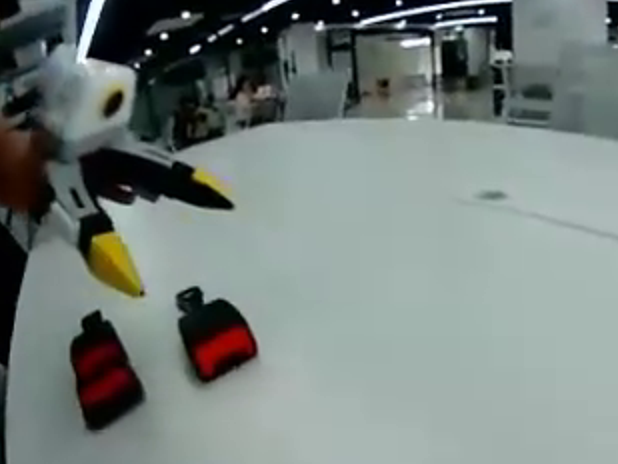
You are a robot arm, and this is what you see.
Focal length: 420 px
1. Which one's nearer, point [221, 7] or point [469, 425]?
point [469, 425]
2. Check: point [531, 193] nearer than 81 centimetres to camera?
yes
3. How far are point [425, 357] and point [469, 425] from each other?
6.6 centimetres
